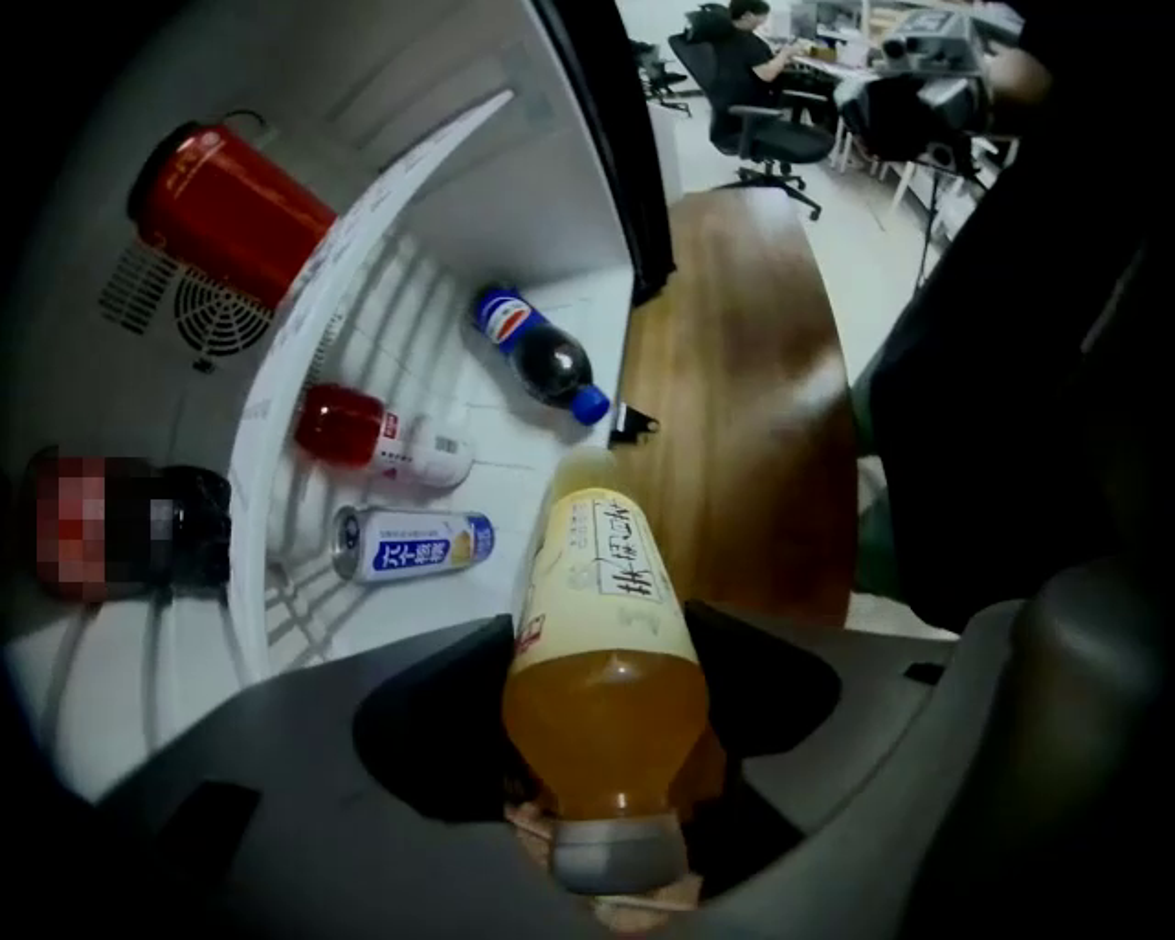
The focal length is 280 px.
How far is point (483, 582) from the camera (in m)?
0.234
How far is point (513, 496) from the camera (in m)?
0.259
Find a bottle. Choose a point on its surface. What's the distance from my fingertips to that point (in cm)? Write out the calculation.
Where the fingertips would meet: pixel (609, 595), depth ≈ 11.0 cm
Bottle: pixel (548, 360), depth ≈ 21.0 cm
Forward = object depth - fingertip depth = 21.0 - 11.0 = 10.0 cm
Right of the fingertips ≈ -4.2 cm
Down from the fingertips ≈ -13.8 cm
Straight-line distance = √(forward² + right² + down²) = √(10.0² + (-4.2)² + (-13.8)²) = 17.6 cm
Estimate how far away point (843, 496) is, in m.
0.218
